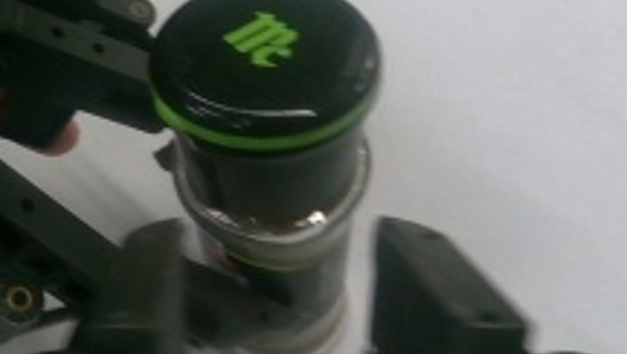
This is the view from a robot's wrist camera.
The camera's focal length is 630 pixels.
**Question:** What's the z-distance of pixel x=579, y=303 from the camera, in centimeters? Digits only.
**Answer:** 20.3

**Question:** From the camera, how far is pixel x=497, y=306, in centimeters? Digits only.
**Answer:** 8.0

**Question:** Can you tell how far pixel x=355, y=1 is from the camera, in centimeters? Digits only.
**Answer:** 29.0

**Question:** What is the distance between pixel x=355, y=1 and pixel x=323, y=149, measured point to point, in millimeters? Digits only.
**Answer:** 196

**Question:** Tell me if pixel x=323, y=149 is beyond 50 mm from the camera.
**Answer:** yes

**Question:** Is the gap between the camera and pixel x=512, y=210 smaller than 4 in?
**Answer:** no

